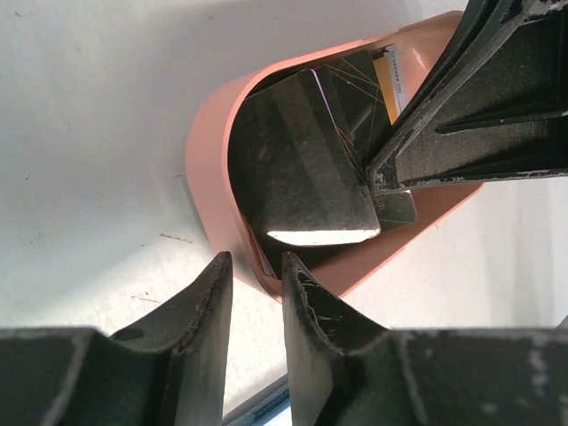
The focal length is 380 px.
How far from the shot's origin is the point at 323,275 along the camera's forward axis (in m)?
0.179

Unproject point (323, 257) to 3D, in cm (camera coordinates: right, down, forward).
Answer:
(1.9, 2.2, 18.8)

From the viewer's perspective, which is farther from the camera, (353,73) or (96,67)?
(353,73)

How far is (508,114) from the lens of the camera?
152mm

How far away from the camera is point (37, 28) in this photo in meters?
0.126

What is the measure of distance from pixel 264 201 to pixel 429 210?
9.8 cm

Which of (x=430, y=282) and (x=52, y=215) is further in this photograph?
(x=430, y=282)

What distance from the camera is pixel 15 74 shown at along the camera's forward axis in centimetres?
12.3

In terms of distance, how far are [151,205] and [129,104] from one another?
0.135 feet

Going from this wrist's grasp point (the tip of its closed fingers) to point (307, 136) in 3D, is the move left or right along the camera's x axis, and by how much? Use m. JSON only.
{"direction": "right", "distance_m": 0.021}

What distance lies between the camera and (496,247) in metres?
0.349

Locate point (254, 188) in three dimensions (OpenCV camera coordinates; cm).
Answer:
(-1.3, -1.0, 16.4)

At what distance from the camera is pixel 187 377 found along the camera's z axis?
0.056 m

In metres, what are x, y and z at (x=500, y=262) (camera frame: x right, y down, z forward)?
(0.196, 0.045, 0.357)

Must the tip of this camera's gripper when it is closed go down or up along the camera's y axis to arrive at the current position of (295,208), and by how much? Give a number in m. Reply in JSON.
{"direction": "up", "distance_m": 0.020}

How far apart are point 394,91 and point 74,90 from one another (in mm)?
171

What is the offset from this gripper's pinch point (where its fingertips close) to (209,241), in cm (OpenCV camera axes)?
(-2.0, -0.6, 1.0)

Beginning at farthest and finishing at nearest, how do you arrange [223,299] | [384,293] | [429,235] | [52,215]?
[429,235], [384,293], [52,215], [223,299]

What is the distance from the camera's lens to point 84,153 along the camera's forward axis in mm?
139

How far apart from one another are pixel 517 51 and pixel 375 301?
6.34 inches

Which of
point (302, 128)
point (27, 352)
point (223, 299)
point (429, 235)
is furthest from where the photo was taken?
point (429, 235)

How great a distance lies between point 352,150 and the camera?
0.169 meters

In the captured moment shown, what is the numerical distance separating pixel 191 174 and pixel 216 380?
8.4 cm

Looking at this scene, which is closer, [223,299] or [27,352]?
[27,352]

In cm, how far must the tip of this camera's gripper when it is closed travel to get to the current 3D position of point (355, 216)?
4.9

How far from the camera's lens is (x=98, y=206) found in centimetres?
14.3

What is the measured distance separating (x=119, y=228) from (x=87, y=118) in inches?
1.72
